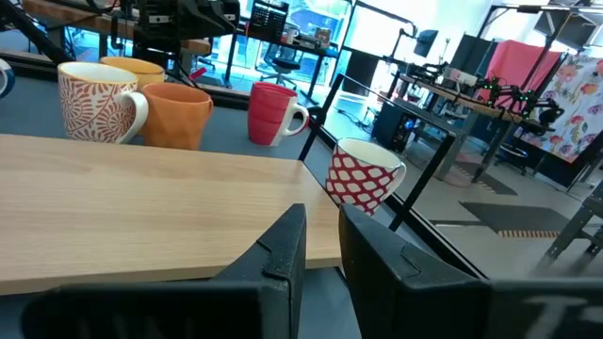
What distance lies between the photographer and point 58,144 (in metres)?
0.30

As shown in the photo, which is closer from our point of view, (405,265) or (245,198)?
(405,265)

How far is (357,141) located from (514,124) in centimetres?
329.2

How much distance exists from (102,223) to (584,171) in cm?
431.2

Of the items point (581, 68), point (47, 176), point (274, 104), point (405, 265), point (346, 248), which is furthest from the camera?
point (581, 68)

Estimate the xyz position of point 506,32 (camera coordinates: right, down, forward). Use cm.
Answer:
(232.4, -150.6, 341.4)

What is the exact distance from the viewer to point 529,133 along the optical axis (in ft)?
11.98

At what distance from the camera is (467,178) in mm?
2978

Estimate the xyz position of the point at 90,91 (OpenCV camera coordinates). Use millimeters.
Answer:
(-228, -82, 332)

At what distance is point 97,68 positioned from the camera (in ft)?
1.21

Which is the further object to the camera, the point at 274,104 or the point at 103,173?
the point at 274,104

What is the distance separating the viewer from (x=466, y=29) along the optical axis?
4058 millimetres

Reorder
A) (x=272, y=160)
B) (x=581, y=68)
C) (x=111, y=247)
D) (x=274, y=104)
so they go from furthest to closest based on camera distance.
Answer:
1. (x=581, y=68)
2. (x=274, y=104)
3. (x=272, y=160)
4. (x=111, y=247)

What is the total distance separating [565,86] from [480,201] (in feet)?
6.88

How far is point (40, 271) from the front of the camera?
17.7cm

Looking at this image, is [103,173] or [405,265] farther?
[103,173]

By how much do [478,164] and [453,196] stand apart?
3.551ft

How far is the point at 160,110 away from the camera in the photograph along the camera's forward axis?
1.220 feet

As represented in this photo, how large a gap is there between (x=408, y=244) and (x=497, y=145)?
11.592ft

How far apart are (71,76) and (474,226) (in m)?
2.29

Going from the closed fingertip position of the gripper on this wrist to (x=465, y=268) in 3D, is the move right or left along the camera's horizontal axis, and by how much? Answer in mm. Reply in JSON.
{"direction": "right", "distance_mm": 195}

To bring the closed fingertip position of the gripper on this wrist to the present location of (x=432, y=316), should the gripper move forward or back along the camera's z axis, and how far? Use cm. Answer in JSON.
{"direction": "back", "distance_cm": 5.9}

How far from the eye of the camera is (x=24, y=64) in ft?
1.69

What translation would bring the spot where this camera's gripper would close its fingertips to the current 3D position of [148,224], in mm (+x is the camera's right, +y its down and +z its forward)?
(-129, 27, 130)

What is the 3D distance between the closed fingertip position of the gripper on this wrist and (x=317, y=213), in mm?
222

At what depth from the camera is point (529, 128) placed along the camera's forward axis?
3391 mm

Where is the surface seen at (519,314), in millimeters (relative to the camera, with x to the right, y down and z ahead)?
(26, 18, 36)
